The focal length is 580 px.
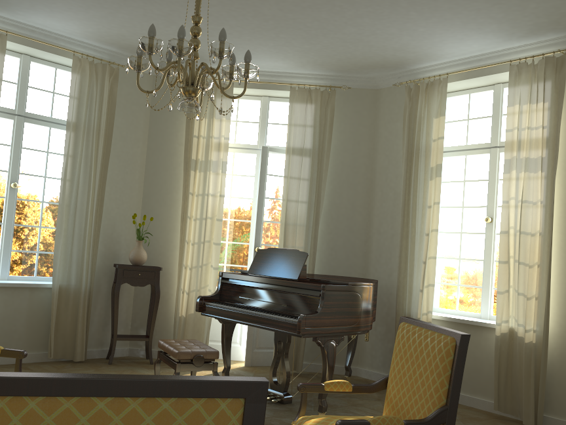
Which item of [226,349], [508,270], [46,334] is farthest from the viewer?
[46,334]

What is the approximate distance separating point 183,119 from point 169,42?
14.4 ft

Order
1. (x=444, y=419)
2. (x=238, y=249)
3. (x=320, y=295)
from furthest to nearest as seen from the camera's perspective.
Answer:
(x=238, y=249)
(x=320, y=295)
(x=444, y=419)

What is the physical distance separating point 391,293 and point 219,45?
172 inches

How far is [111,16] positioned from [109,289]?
10.2 feet

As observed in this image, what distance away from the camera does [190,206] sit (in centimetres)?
701

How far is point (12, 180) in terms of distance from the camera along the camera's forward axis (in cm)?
647

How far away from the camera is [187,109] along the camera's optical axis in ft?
10.9

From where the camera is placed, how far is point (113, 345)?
21.5 ft

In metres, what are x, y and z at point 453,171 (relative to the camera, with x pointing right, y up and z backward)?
(1.95, 0.47, -6.62)

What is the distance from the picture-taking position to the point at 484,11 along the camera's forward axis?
5.04 m

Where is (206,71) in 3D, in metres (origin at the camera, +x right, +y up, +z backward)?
(-0.44, 0.80, -3.34)

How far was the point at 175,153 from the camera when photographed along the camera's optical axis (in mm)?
7244

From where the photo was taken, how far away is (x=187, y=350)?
15.2ft

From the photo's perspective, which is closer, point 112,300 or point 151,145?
point 112,300

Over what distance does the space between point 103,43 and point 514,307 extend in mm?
5213

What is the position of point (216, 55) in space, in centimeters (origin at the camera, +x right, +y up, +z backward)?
(-35, 83, -307)

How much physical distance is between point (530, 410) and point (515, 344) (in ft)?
1.97

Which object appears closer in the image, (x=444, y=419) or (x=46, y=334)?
(x=444, y=419)

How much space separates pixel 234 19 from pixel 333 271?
312cm

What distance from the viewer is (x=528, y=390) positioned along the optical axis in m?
5.21

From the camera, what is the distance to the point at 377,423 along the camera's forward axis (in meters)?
2.45

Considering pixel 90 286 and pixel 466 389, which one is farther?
pixel 90 286
